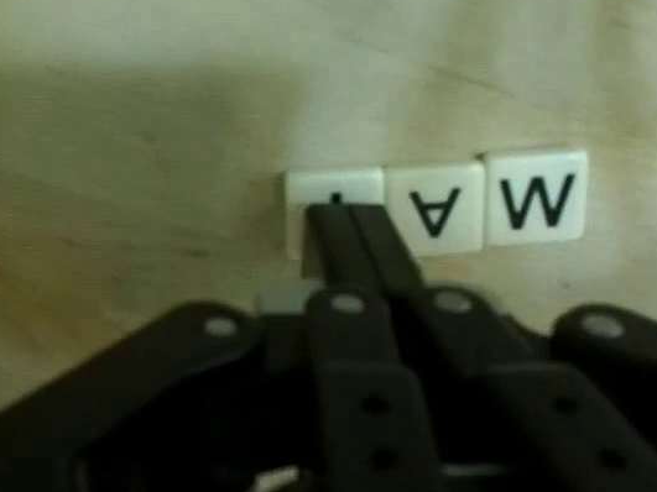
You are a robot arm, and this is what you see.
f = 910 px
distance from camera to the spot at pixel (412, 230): 186 millimetres
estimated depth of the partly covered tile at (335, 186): 180 millimetres
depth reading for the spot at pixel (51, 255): 180 millimetres
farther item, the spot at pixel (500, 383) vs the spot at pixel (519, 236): The spot at pixel (519, 236)
